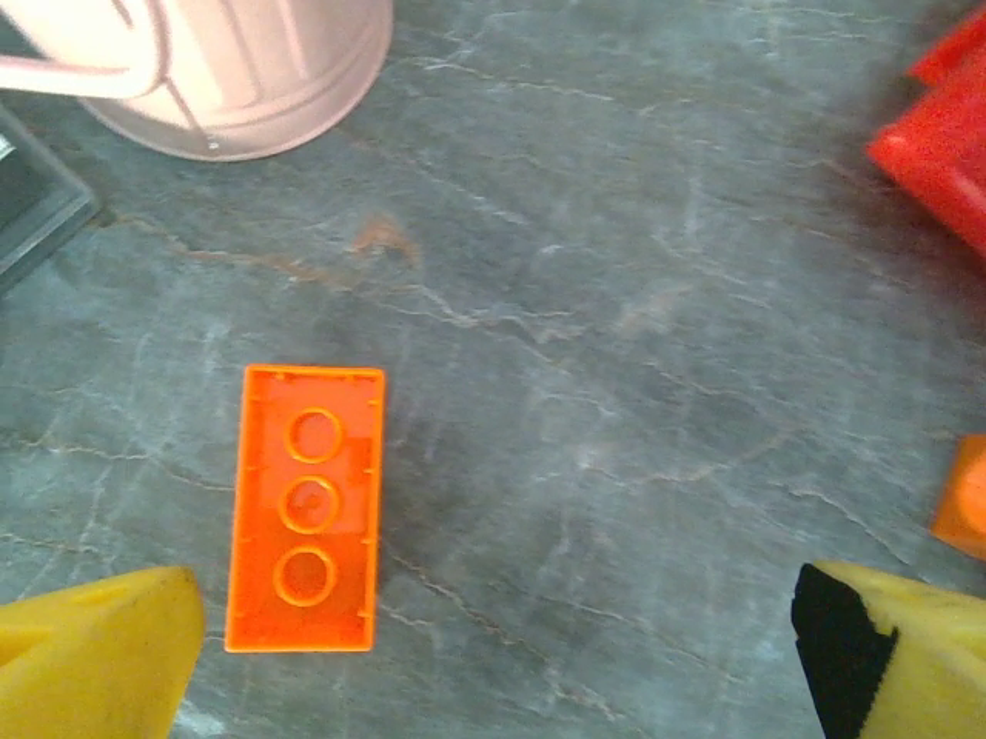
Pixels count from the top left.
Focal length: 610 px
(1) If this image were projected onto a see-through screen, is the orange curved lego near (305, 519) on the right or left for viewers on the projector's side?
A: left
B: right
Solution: A
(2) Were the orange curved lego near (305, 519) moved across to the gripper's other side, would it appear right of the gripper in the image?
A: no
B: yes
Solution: B
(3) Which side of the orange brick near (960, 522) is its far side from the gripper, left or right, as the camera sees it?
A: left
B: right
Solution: B
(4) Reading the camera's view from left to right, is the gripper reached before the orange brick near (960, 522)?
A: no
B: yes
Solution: B
